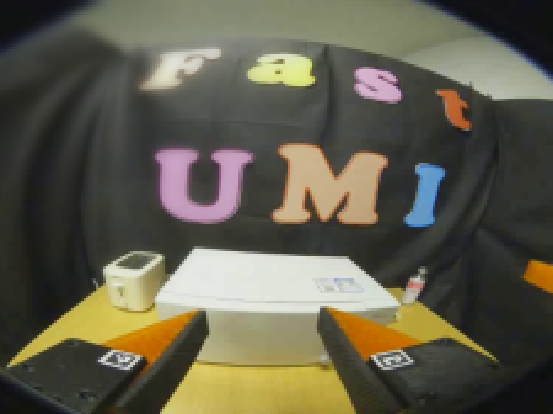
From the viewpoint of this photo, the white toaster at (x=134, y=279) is 50.4 cm away.
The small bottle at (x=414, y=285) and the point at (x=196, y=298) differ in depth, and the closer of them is the point at (x=196, y=298).
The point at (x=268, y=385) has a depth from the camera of 33.0 cm.
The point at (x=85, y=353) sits 5.9 cm from the camera.
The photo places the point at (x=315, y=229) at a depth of 71.7 cm.
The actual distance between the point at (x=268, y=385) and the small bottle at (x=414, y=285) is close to 57.1 cm.
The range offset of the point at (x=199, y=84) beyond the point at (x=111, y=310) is 15.7 cm.
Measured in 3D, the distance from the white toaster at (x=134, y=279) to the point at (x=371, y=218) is 71.5 cm.
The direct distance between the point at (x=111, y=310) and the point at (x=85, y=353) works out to 66.5 cm.
